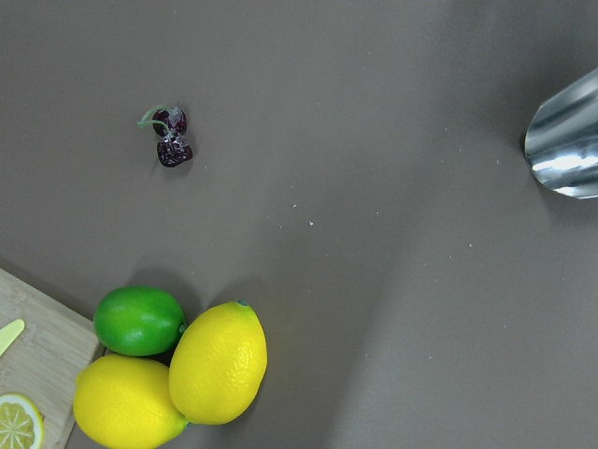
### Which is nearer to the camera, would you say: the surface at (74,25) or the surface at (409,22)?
the surface at (409,22)

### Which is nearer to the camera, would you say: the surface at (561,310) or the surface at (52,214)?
the surface at (561,310)

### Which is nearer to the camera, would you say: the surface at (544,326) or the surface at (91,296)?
the surface at (544,326)

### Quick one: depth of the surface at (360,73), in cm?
~33.4 centimeters

